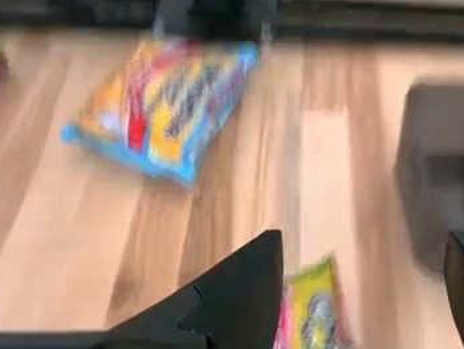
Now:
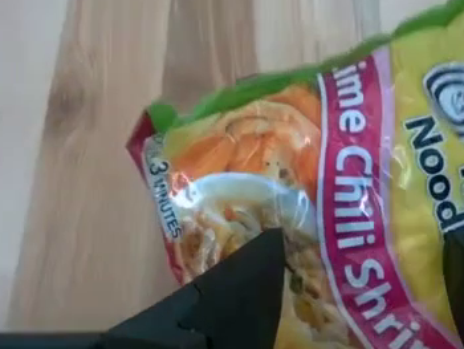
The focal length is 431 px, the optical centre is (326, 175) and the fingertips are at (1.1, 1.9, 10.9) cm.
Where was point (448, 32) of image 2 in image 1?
[317, 281]
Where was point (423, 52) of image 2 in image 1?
[308, 286]
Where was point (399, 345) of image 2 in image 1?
out of view
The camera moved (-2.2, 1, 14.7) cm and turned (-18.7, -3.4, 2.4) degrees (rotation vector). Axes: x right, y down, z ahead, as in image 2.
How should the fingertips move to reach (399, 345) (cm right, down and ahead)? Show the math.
In image 1: out of view, so can't triangulate
Depth by eye: about 9.5 cm
Right of the camera = (x - centre x) * depth / focal length = (399 - 326) * 9.5 / 431 = 1.6 cm
Down from the camera = (y - centre y) * depth / focal length = (345 - 175) * 9.5 / 431 = 3.7 cm
From the fingertips = (right, down, depth) - fingertips = (1.6, 3.7, 9.5) - (1.1, 1.9, 10.9) = (0.5, 1.8, -1.4) cm
If I closed now, would that point be between the fingertips? maybe
